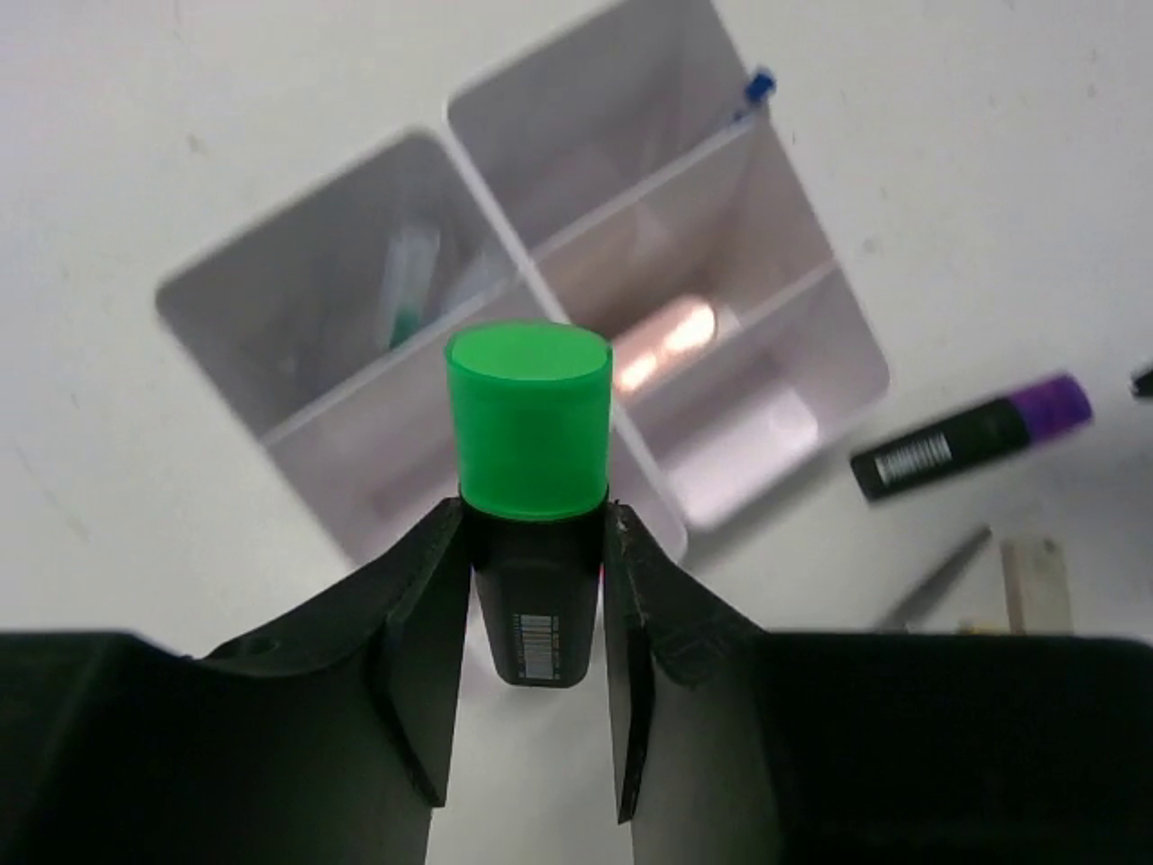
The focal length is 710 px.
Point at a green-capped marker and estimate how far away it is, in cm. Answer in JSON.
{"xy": [530, 382], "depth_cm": 11.9}
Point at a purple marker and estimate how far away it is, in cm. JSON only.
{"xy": [1038, 413], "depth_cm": 30.4}
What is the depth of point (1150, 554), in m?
0.31
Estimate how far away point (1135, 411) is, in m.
0.32
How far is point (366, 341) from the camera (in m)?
0.27
